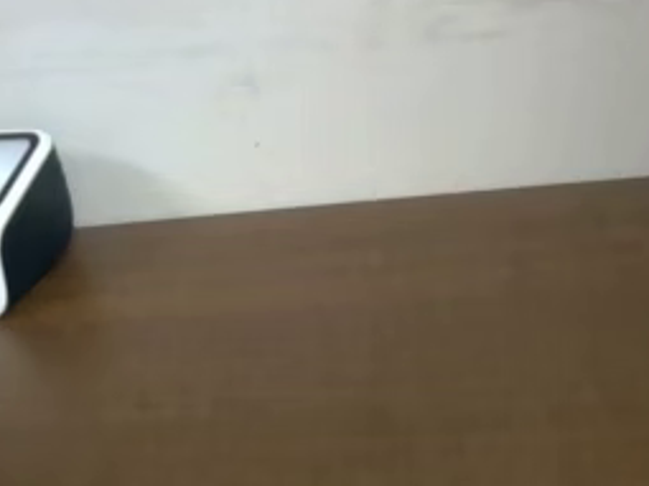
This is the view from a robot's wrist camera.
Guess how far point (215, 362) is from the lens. About 17.9 inches.
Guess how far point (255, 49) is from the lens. About 23.1 inches.
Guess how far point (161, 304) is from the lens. About 20.6 inches.
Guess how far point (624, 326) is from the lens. About 17.5 inches.
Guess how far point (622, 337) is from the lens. About 17.2 inches.
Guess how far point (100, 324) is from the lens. About 20.0 inches.
